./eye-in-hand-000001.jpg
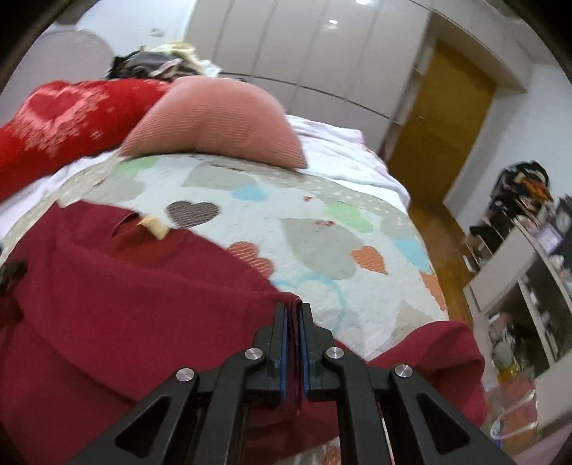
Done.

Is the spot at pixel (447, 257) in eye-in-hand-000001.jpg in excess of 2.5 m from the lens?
No
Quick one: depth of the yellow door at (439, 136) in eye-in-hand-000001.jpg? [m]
1.90 m
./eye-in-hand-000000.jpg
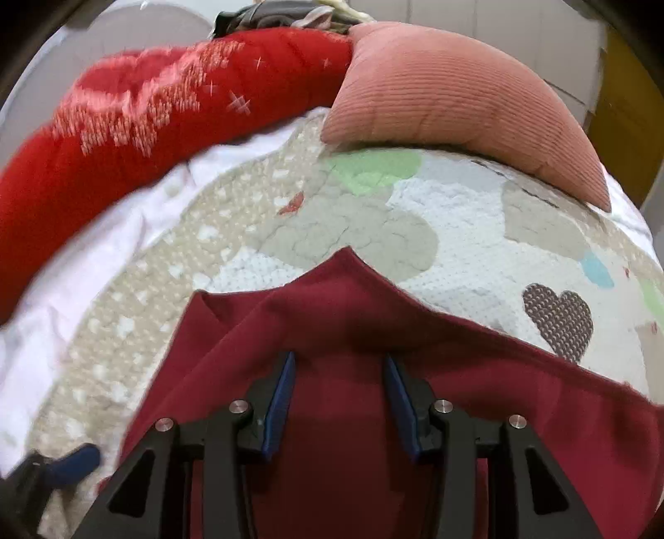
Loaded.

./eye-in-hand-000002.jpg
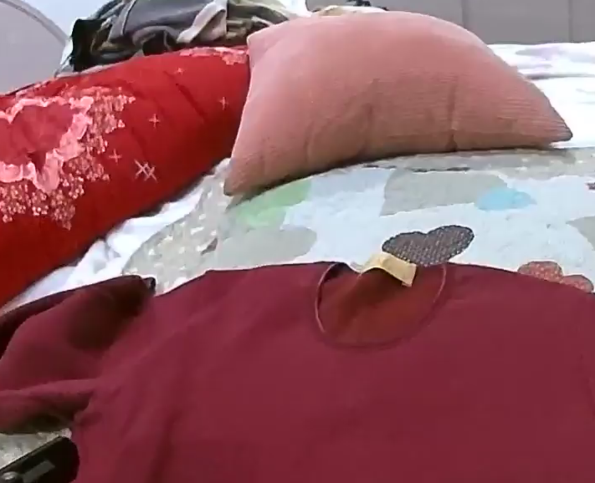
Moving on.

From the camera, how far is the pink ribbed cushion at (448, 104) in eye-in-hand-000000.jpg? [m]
0.18 m
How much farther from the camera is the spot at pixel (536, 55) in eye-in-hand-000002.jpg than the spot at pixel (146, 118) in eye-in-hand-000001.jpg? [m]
0.70 m
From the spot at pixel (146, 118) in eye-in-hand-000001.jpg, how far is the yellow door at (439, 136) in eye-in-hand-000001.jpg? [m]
2.88 m
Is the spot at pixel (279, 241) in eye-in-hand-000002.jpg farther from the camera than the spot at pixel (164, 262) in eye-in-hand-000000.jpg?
Yes
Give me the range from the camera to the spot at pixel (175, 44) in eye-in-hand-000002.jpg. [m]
1.00 m
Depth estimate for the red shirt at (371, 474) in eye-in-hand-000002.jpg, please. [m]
0.24 m
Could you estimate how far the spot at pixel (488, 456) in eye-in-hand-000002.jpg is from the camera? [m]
0.23 m
